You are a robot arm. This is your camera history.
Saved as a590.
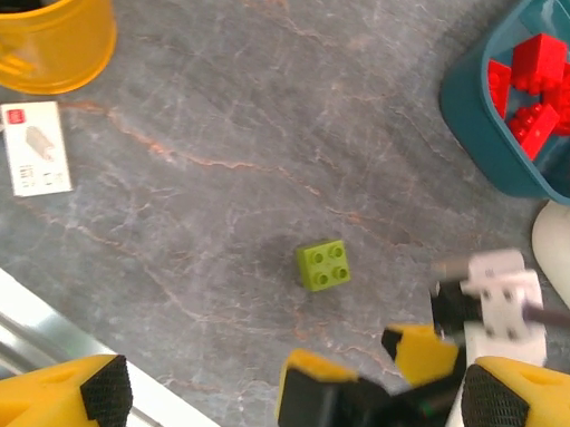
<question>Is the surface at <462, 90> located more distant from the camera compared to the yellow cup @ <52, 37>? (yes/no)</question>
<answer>yes</answer>
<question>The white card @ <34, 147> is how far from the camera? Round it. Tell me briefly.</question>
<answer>Roughly 10 in from the viewpoint.</answer>
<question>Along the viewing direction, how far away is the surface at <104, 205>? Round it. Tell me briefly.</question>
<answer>I'd say 11 in.</answer>
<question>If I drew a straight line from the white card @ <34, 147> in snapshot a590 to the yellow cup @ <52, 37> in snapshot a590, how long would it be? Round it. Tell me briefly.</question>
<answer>They're about 3 in apart.</answer>
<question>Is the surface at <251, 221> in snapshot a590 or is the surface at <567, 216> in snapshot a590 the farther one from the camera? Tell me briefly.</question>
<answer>The surface at <567, 216> in snapshot a590, by depth.</answer>
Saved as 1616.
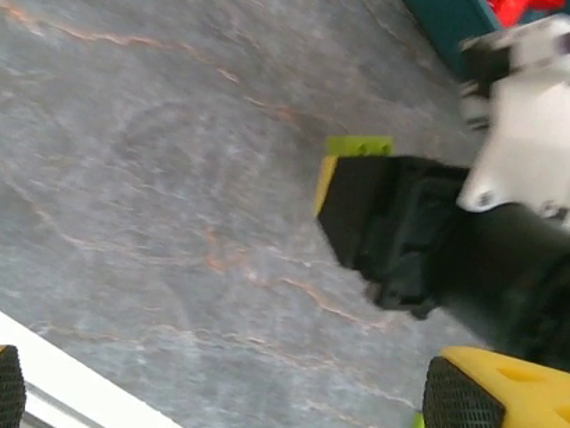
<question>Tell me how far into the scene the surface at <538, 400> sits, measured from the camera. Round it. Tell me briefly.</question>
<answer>3 in, roughly.</answer>
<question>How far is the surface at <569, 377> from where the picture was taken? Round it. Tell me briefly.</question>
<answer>3 in, roughly.</answer>
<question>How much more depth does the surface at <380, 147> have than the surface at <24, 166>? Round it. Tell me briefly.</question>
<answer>The gap is 4 in.</answer>
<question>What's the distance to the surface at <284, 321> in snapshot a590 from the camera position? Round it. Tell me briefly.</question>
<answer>Depth: 13 in.</answer>
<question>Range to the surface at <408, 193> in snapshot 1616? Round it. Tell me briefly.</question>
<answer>I'd estimate 9 in.</answer>
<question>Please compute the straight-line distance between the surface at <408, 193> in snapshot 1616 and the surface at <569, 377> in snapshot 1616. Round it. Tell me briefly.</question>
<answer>Just about 6 in.</answer>
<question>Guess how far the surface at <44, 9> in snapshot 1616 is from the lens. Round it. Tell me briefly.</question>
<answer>Somewhere near 10 in.</answer>
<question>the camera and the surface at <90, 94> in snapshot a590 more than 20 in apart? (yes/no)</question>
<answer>no</answer>
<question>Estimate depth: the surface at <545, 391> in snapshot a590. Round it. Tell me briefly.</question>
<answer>About 3 in from the camera.</answer>
